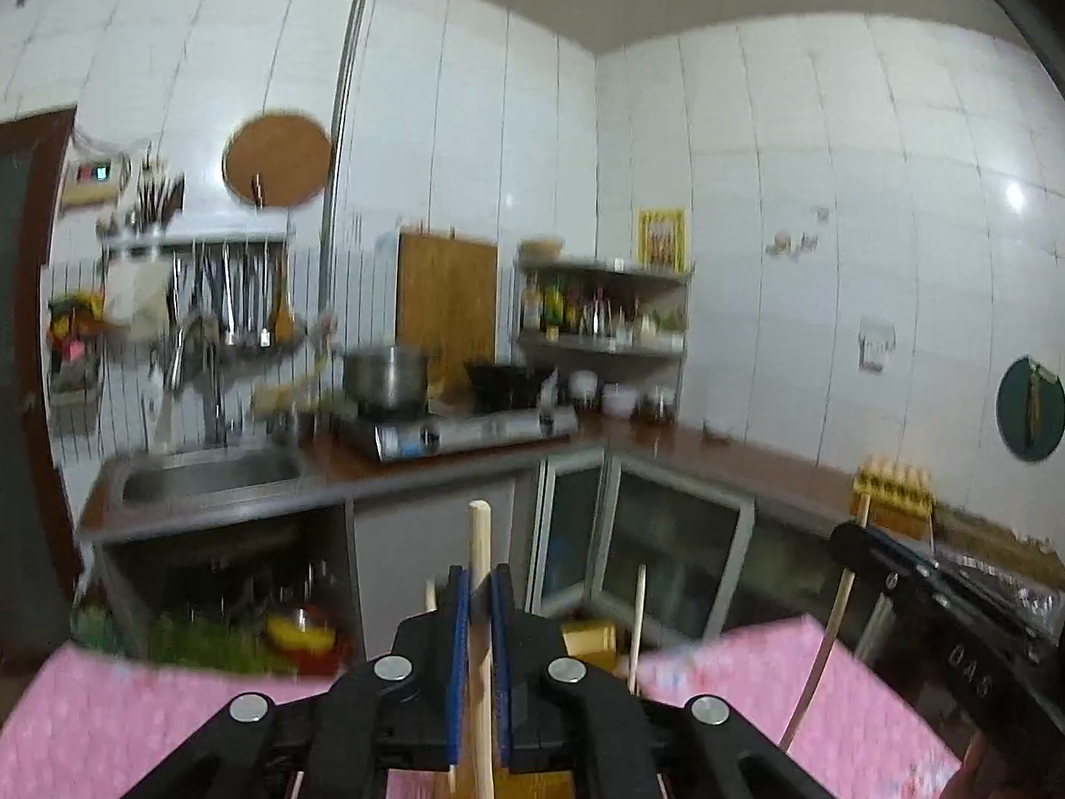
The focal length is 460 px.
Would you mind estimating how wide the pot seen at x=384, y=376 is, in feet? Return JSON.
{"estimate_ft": 0.8}
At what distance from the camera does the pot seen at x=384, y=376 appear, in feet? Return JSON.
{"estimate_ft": 4.0}
